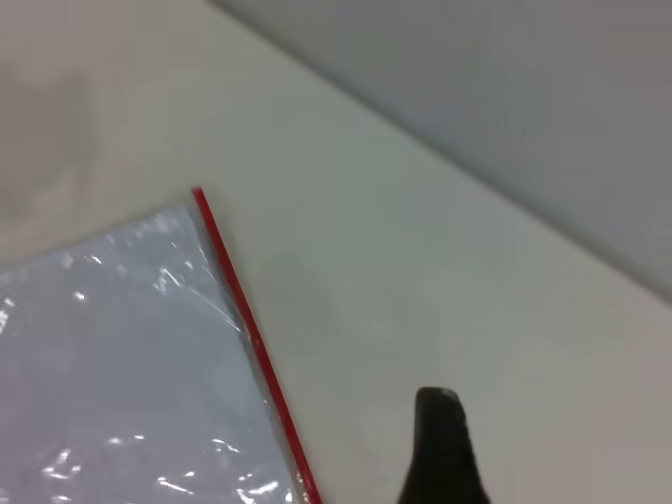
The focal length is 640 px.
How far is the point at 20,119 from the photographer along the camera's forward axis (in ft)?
2.00

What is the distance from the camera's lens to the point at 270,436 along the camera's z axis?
1.745 feet

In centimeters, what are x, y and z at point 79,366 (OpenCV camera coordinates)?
(-20.9, 9.1, 53.5)

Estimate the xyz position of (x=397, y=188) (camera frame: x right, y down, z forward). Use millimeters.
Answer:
(66, -68, 627)

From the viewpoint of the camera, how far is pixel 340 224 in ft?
1.99

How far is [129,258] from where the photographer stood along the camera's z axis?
57.1cm

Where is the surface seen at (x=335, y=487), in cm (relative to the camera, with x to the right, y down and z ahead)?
(0.4, 18.8, 52.4)

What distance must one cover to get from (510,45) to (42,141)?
0.43 metres

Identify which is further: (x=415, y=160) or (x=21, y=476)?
(x=415, y=160)

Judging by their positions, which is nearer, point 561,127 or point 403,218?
point 561,127

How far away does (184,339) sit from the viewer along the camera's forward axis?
0.55m

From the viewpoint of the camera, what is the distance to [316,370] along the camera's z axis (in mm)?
555

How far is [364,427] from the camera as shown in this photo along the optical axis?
1.780 ft

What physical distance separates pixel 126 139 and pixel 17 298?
0.18 m

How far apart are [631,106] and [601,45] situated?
5.5cm

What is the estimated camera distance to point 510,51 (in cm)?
49.8

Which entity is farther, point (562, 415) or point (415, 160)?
point (415, 160)

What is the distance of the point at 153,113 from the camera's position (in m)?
0.63

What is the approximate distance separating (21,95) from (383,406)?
0.45m

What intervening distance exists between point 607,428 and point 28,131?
593 millimetres

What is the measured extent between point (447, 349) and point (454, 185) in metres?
0.17
